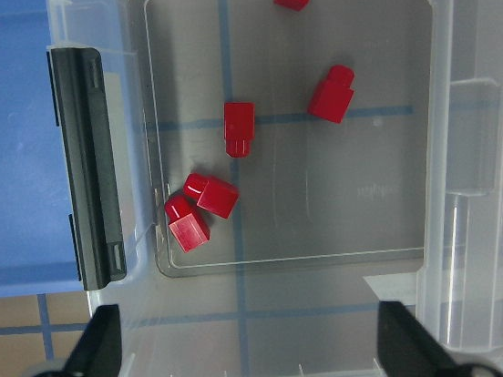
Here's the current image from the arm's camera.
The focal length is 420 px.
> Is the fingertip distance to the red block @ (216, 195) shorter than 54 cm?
Yes.
